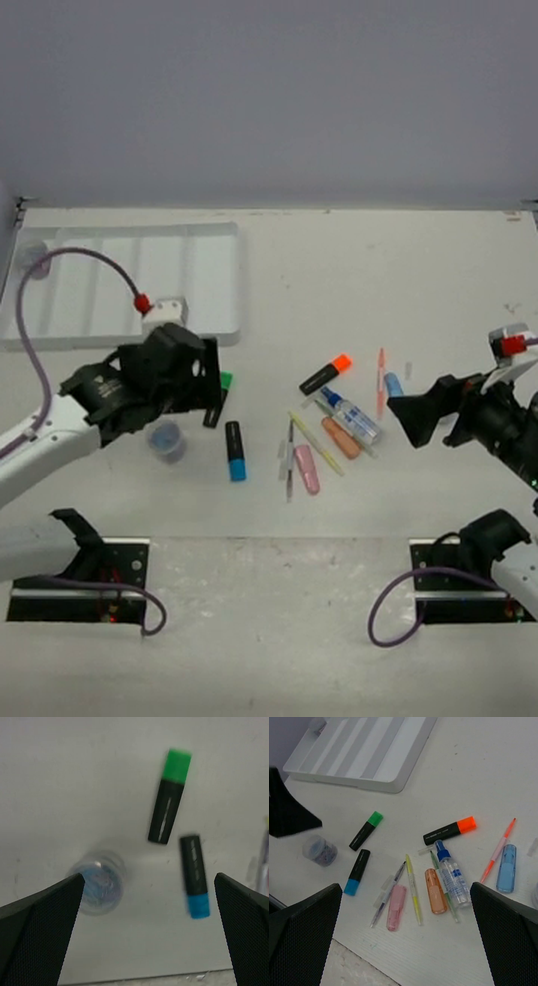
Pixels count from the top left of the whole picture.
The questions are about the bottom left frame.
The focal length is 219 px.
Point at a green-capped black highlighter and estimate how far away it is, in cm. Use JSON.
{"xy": [169, 795], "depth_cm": 24.0}
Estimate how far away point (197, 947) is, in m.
0.298
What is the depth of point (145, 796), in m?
0.253
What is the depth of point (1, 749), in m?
0.226
